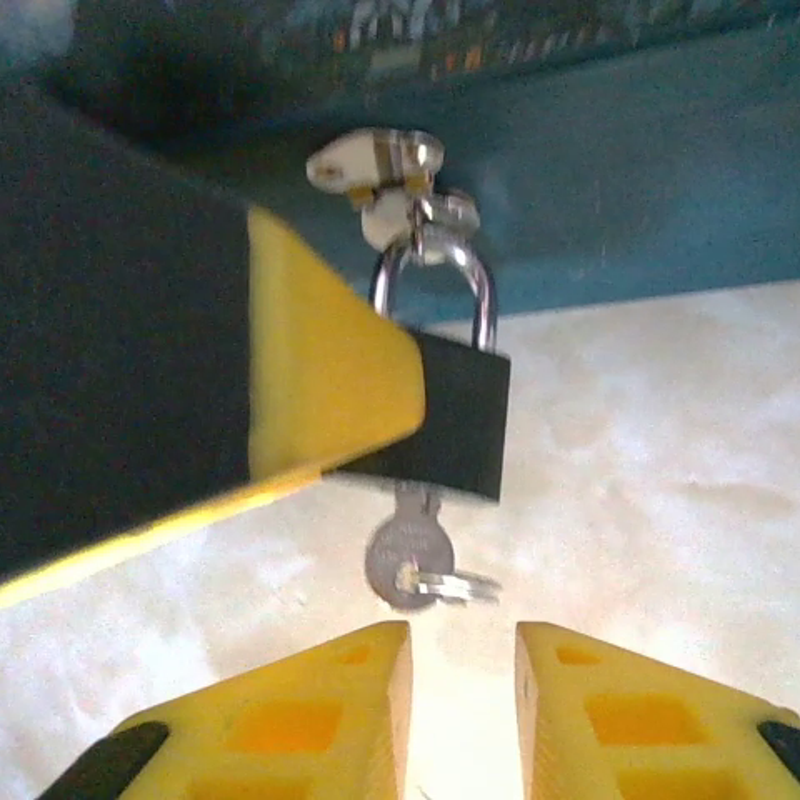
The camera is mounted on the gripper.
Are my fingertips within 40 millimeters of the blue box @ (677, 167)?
No.
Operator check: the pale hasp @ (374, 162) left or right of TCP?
Left.
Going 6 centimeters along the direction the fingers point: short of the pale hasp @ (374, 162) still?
No.
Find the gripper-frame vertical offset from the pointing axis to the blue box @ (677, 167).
6.1 centimeters up.
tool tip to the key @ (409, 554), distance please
2.1 centimeters.
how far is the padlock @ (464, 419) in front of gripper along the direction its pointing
3.1 centimeters.
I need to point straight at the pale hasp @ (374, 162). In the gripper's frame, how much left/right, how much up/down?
1.4 centimeters to the left; 6.2 centimeters up.
